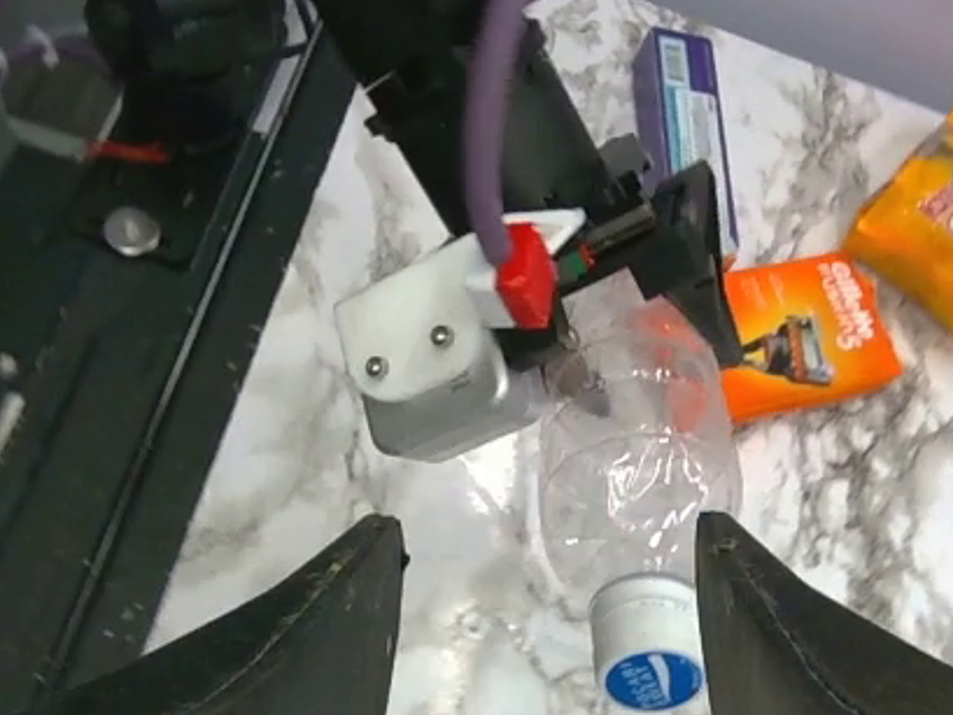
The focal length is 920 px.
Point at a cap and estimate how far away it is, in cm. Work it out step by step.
Pixel: (641, 616)
Edges: (639, 576), (653, 708)
Size in pixels = sqrt((653 - 639)**2 + (708 - 576)**2) = 133 px
Actual size ~ 3.4 cm
Depth = focal length * actual size / size in pixels = 920 * 3.4 / 133 = 23.5 cm
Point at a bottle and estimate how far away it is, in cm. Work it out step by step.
Pixel: (637, 436)
Edges: (639, 310), (639, 709)
Size in pixels = 709 - 310 = 399 px
Actual size ~ 11.8 cm
Depth = focal length * actual size / size in pixels = 920 * 11.8 / 399 = 27.2 cm
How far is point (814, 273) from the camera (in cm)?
62.8
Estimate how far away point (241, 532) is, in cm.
47.6
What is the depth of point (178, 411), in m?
0.494
